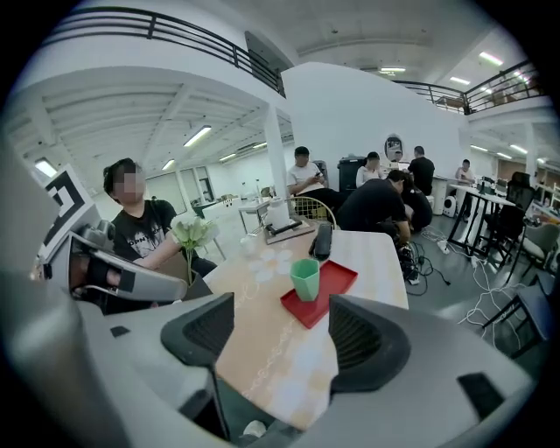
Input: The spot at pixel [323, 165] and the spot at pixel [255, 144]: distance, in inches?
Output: 125.7 in
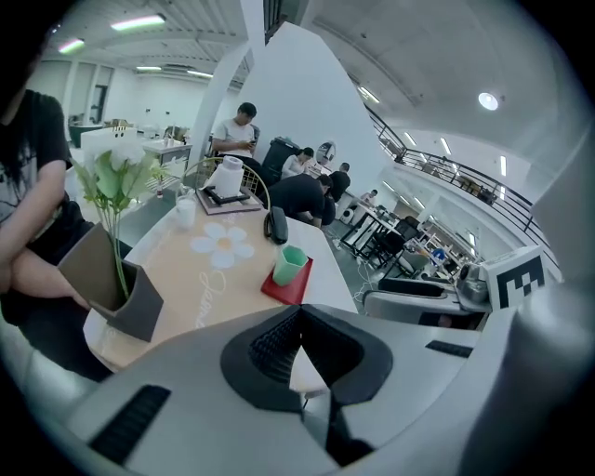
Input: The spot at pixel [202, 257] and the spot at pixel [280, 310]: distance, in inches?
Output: 11.8 in
